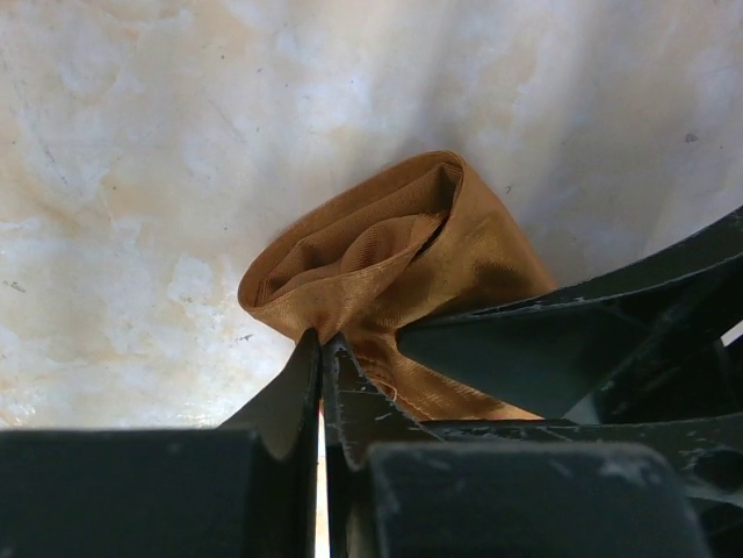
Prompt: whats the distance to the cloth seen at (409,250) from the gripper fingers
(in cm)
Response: 3.7

